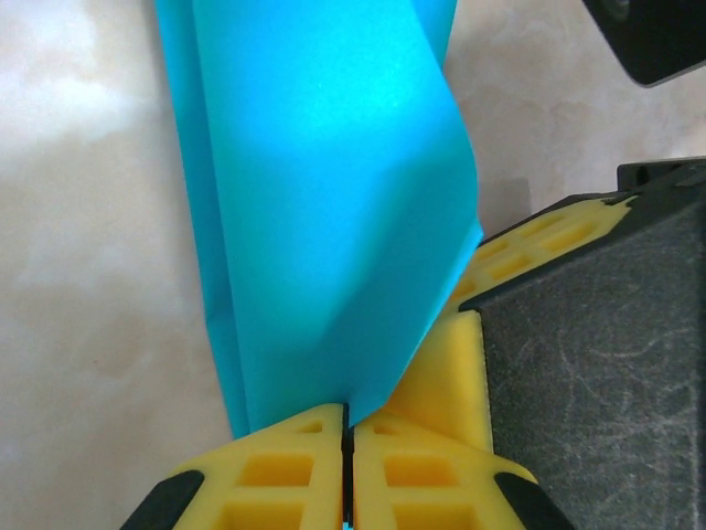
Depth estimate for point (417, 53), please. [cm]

6.1 cm

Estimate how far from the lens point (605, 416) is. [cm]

6.7 cm

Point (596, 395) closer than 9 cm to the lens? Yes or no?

yes

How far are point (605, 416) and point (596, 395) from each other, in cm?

0.4 cm

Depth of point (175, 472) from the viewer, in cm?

6.4 cm

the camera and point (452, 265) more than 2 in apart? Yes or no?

yes

